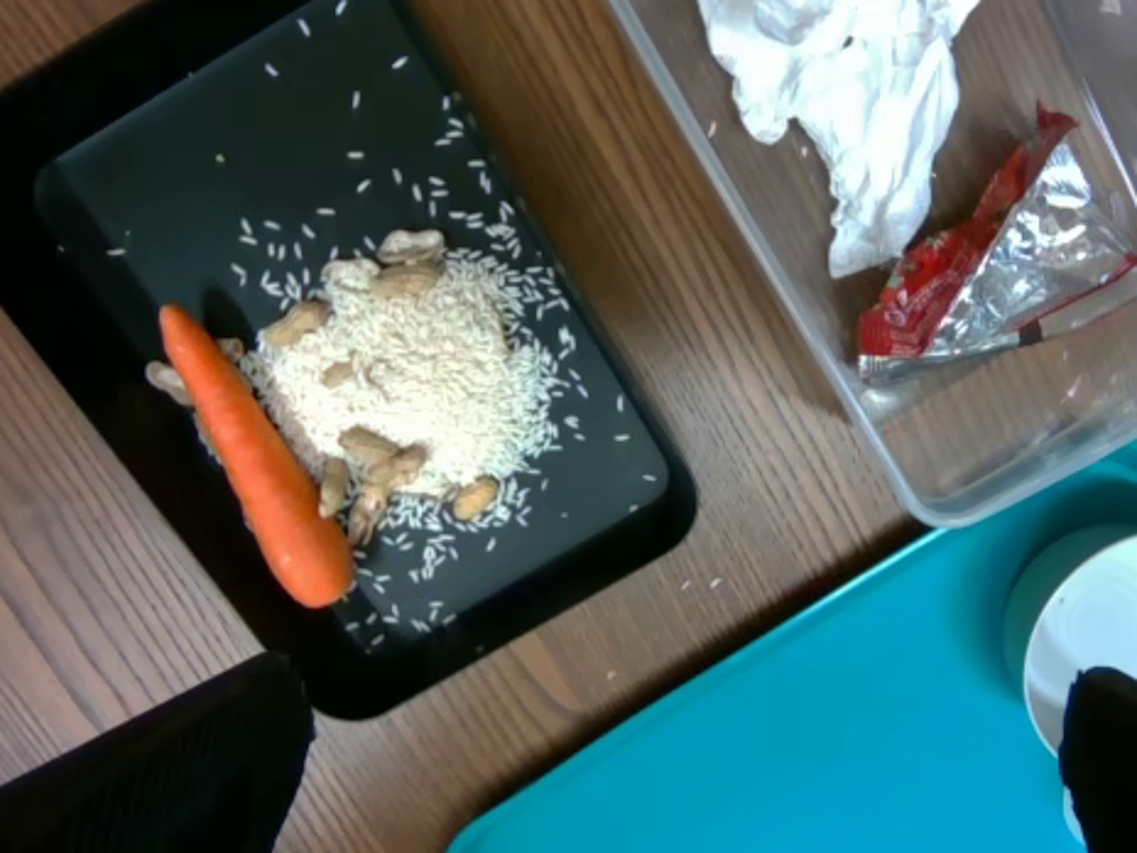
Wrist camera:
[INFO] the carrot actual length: 5.1 in.
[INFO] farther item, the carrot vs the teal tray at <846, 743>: The teal tray.
